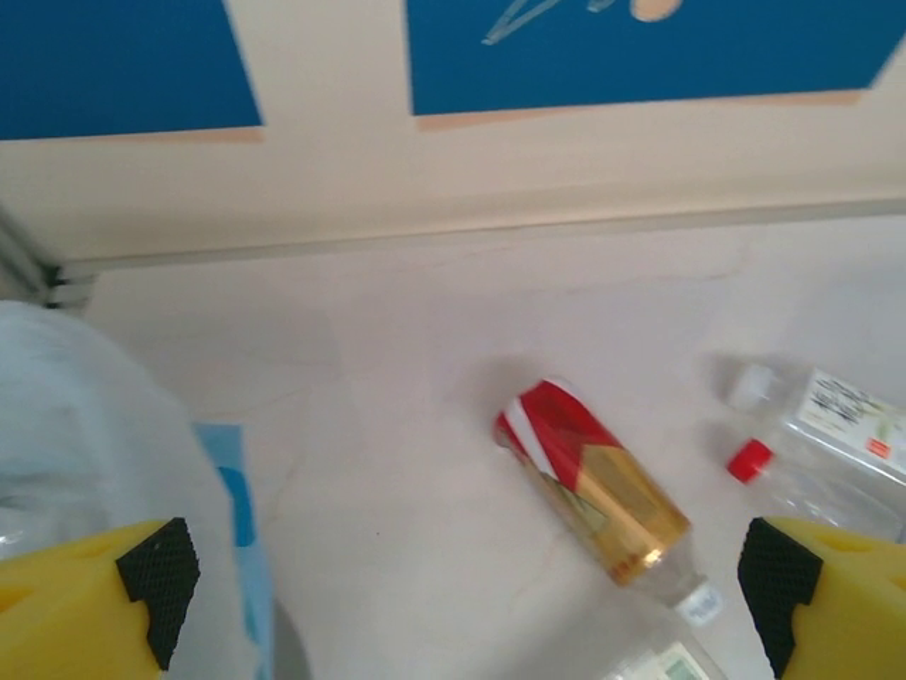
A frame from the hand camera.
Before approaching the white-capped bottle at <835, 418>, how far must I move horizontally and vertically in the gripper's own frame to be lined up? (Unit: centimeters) Right by 27.5 centimeters and down by 15.4 centimeters.
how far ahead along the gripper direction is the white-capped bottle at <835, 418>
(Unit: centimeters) 27.0 centimeters.
